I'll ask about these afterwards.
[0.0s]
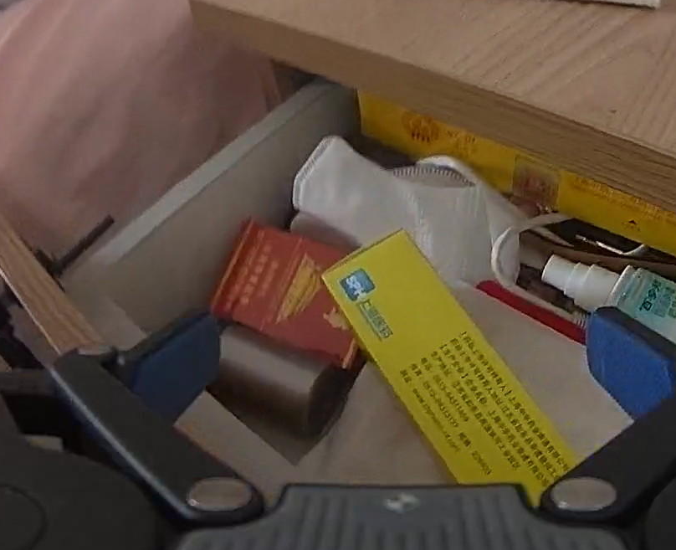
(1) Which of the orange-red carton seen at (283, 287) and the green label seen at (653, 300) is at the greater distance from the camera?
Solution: the orange-red carton
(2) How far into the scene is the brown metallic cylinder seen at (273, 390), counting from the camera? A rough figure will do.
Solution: 29 centimeters
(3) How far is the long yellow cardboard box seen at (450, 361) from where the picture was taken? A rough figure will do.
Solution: 23 centimeters
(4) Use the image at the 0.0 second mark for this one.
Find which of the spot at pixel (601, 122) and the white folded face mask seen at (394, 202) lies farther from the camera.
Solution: the white folded face mask seen at (394, 202)
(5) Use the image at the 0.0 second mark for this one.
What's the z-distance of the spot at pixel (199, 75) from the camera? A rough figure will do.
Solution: 43 centimeters
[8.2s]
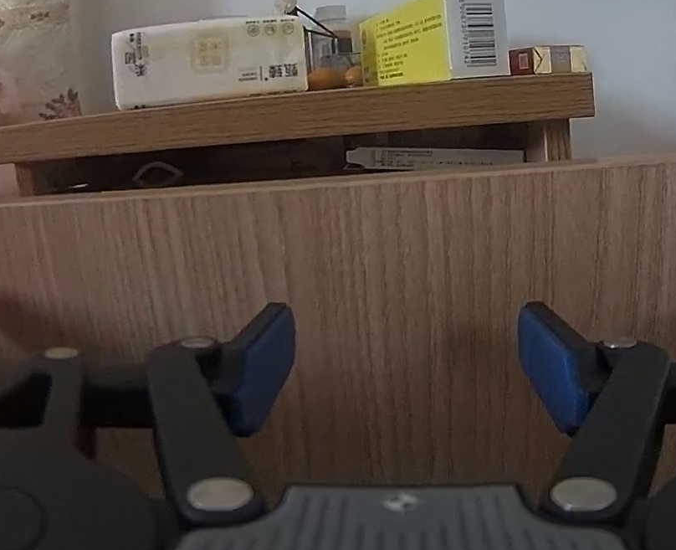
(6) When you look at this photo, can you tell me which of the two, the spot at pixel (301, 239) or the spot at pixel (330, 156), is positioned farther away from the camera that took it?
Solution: the spot at pixel (330, 156)
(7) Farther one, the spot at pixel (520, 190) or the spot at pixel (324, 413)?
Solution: the spot at pixel (324, 413)
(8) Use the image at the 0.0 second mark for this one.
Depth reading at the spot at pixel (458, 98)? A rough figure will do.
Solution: 22 centimeters
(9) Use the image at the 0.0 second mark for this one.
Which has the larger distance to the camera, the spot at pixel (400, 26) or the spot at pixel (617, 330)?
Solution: the spot at pixel (400, 26)
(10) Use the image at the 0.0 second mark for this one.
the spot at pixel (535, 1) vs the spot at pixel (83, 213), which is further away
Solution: the spot at pixel (83, 213)
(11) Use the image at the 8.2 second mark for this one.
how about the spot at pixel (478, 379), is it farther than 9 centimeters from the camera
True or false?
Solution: true
